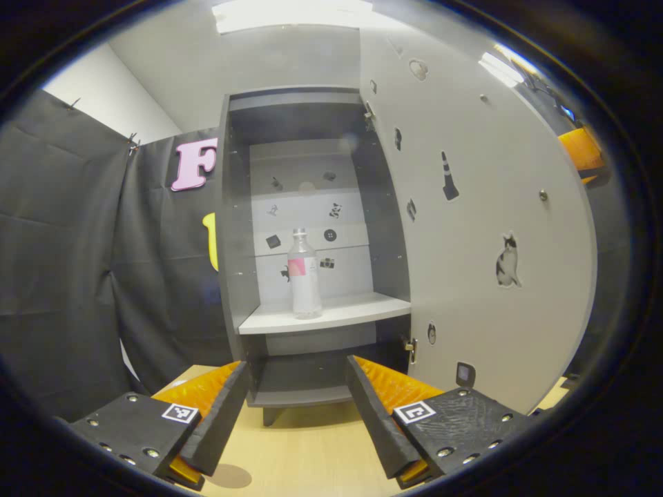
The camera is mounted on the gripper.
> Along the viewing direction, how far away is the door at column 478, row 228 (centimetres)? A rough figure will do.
about 22cm
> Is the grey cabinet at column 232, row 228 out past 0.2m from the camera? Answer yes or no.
yes
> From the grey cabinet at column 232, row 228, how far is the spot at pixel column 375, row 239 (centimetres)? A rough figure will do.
about 42cm
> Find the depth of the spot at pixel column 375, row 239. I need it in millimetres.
about 680mm
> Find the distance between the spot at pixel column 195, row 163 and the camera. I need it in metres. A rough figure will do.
about 0.97m
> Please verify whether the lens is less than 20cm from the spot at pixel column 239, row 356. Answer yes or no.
no
